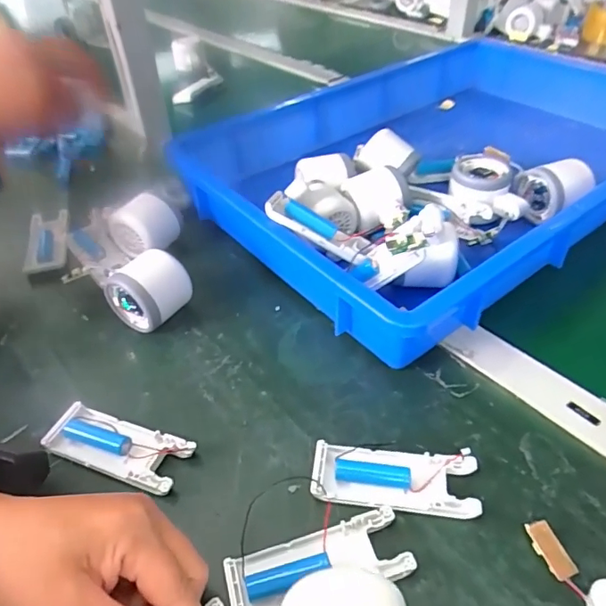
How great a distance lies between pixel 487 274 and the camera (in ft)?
1.21

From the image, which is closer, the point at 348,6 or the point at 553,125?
the point at 553,125

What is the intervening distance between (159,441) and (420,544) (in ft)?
0.61

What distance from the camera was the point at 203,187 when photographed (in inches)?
18.60

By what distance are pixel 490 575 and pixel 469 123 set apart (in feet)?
2.03

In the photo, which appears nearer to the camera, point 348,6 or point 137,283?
point 137,283

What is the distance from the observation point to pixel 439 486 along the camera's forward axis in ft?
1.08

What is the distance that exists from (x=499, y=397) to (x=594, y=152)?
0.44 meters

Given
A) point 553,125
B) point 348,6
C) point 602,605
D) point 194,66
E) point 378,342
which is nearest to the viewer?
point 602,605

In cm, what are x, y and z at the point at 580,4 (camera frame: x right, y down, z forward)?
(55.3, -59.5, 99.4)

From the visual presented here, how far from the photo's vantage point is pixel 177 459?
1.157ft

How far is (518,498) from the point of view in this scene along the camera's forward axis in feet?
1.06

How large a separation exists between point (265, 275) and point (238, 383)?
0.413 ft

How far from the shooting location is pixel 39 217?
565 millimetres

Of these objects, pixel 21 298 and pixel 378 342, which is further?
pixel 21 298

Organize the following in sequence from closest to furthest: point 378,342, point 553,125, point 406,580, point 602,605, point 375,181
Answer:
point 602,605
point 406,580
point 378,342
point 375,181
point 553,125

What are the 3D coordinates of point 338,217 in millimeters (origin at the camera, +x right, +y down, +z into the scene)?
(34, -81, 475)

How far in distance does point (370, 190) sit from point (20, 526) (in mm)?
403

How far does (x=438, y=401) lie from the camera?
37.9 centimetres

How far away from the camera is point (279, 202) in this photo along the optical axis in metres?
0.44

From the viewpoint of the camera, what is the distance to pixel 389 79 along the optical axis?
2.200ft

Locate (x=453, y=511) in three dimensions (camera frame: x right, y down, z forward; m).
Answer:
(0.094, 0.130, 0.313)

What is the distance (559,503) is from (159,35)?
1248 millimetres
